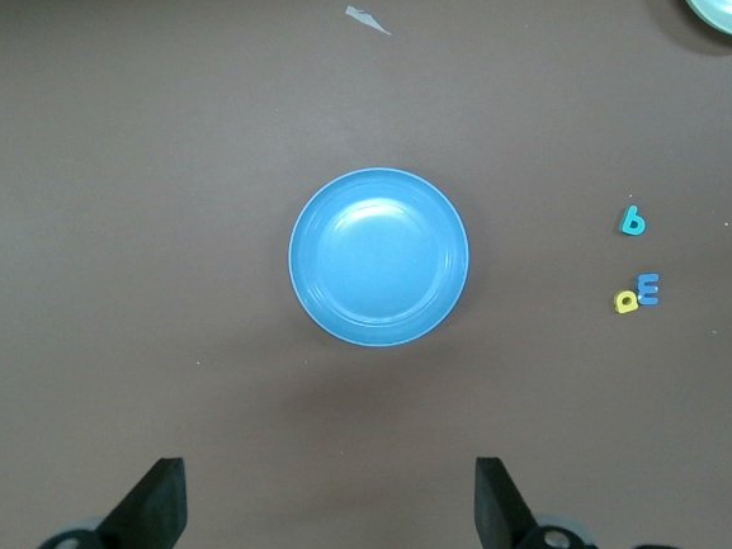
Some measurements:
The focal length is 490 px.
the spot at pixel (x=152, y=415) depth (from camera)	57.7 cm
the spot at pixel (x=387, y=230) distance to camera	55.6 cm
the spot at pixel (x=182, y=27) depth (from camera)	52.6 cm
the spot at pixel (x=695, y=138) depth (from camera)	56.2 cm
